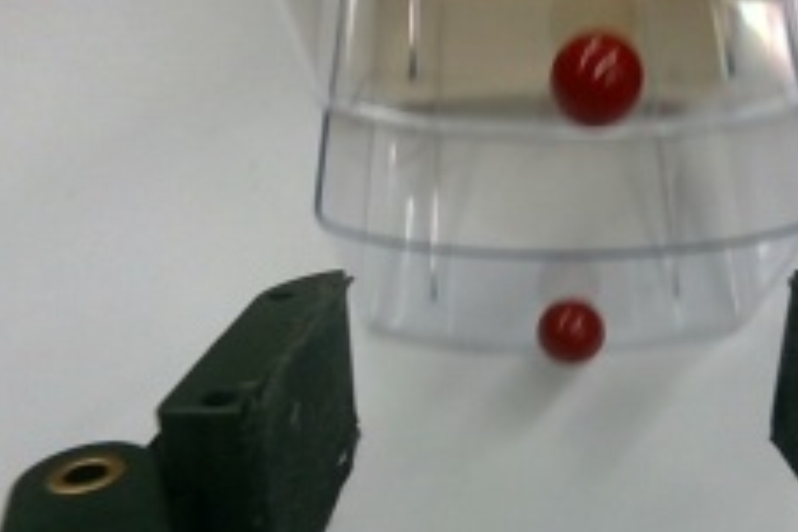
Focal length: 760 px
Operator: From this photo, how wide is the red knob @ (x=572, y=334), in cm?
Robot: 1.7 cm
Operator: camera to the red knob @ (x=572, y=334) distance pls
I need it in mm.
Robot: 190 mm
